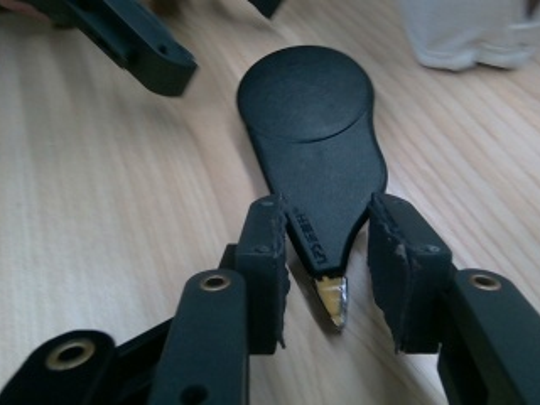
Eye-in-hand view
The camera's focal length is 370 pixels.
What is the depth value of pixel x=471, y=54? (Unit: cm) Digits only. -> 13.6
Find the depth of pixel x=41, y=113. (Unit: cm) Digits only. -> 17.2
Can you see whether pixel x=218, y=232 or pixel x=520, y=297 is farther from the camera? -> pixel x=218, y=232
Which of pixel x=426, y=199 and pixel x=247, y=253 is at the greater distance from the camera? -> pixel x=426, y=199
